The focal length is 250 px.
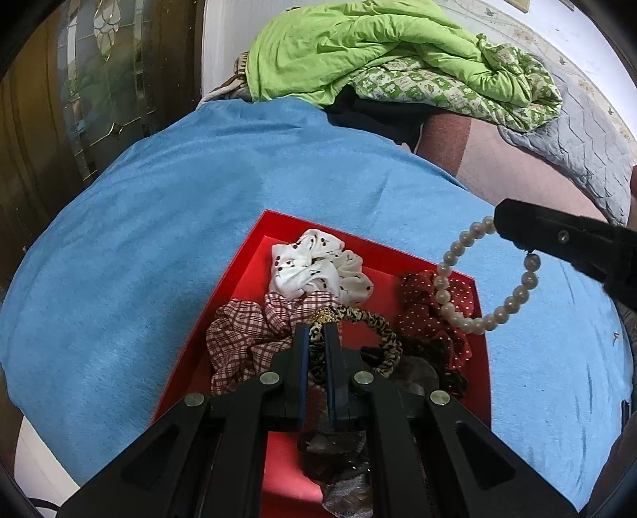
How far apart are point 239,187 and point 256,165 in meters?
0.065

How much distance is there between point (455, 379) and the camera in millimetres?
152

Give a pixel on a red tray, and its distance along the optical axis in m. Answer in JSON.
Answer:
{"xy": [255, 255], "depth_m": 0.233}

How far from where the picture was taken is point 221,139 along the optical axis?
36.9cm

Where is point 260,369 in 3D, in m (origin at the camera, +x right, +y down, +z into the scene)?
(-0.033, 0.060, 0.132)

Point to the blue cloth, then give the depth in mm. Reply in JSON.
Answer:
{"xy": [151, 223], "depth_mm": 240}

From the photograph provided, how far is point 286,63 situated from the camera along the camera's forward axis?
440mm

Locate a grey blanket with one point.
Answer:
[589,132]

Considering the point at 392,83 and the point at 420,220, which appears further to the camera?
the point at 392,83

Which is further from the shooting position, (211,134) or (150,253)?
(211,134)

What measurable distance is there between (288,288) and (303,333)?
70 mm

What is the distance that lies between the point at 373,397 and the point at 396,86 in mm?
599

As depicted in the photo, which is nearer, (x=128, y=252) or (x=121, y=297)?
(x=121, y=297)

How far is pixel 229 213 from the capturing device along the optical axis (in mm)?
267

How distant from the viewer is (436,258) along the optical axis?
28.9 centimetres

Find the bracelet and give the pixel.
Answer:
(478, 287)

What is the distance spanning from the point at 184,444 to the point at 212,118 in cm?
56.7

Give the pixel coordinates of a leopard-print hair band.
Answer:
(378,331)

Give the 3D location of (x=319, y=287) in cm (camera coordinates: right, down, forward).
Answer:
(0.2, 1.5, 17.4)

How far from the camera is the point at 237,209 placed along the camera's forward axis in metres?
0.272

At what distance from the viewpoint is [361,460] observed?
99mm

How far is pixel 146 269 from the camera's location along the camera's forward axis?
20.3 cm
